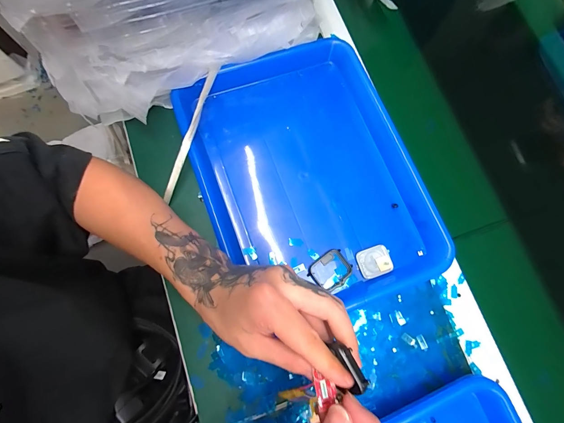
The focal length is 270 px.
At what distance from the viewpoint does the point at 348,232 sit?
0.332 m

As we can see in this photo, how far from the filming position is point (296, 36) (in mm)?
346

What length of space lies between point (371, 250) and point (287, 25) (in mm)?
290

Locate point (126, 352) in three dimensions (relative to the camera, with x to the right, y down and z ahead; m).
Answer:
(-0.187, 0.169, 0.315)

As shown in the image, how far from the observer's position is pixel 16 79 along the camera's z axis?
106.4cm

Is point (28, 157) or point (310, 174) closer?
point (28, 157)

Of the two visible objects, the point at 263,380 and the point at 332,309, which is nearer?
the point at 332,309

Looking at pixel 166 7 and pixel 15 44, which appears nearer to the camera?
pixel 166 7

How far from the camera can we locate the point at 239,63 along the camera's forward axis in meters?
0.344

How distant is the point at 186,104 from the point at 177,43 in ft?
0.238

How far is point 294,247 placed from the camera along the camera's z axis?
12.57 inches

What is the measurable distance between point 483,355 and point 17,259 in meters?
0.493

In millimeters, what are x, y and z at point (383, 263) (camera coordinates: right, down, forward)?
(120, 62, 320)

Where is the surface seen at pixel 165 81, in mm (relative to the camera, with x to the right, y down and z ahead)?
(-132, -146, 303)

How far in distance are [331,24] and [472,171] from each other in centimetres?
44.7

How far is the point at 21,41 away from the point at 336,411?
5.092 ft

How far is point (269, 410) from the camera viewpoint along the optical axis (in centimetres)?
28.0

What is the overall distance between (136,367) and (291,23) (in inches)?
18.46

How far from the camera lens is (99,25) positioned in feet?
0.783

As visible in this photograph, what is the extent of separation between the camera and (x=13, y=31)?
3.310 feet

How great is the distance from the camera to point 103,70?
28.4 centimetres

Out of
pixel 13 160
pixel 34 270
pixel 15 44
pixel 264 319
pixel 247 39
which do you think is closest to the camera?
pixel 264 319

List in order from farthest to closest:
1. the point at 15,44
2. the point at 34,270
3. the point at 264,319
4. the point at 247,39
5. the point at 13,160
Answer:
the point at 15,44 → the point at 247,39 → the point at 34,270 → the point at 13,160 → the point at 264,319
